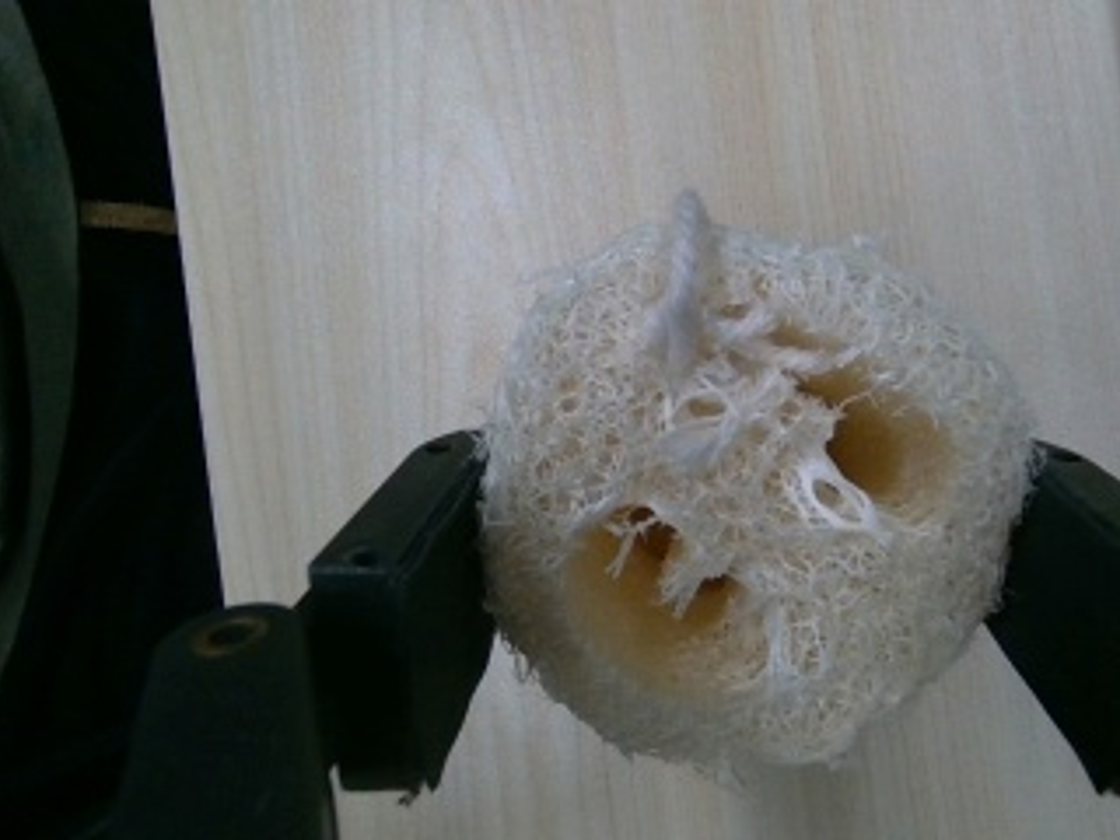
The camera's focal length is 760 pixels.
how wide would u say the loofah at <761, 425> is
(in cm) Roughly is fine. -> Approximately 5cm.
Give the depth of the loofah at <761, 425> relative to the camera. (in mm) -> 69mm or so.
